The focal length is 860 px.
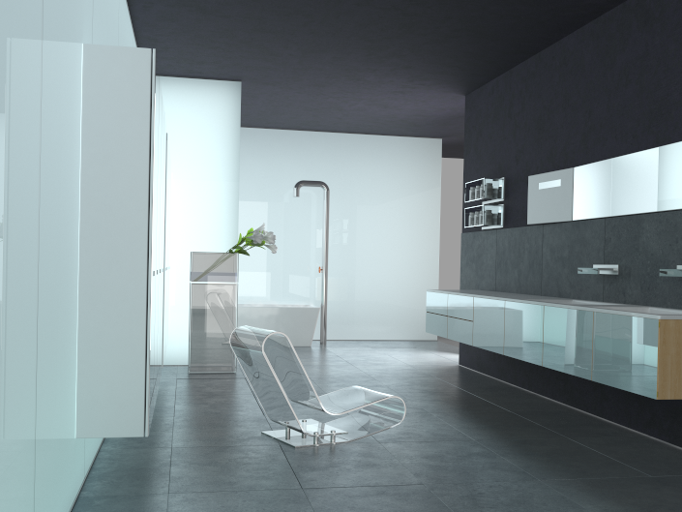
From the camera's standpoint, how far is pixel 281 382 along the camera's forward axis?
693 cm

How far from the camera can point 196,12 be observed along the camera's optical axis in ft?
27.7

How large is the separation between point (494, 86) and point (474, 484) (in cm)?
669

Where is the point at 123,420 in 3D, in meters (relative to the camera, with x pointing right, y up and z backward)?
(-1.24, -0.94, -4.92)

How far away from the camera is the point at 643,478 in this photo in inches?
219

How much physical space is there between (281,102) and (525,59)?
4.31 metres

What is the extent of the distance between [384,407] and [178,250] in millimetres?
5122

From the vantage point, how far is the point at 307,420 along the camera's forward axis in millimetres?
7026

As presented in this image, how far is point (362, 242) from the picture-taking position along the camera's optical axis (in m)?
15.7

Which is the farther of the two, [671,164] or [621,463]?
[671,164]

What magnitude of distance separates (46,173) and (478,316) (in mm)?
6056

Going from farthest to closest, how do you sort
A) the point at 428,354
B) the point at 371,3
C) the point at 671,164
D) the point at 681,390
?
the point at 428,354
the point at 371,3
the point at 671,164
the point at 681,390

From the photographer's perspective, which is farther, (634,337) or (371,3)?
(371,3)

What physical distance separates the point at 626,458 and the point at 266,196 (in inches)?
400

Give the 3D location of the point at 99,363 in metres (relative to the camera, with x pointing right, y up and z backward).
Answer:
(-1.36, -0.61, -4.90)

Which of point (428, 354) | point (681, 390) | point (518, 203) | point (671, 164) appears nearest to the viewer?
point (681, 390)

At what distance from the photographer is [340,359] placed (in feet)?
40.8

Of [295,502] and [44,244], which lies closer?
[44,244]

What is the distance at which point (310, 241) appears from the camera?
15.5m

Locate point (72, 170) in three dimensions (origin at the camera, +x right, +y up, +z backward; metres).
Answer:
(-1.40, 0.44, -4.55)

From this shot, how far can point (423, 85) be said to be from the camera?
1146cm

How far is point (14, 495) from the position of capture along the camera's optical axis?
123 inches

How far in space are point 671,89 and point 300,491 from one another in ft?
14.3
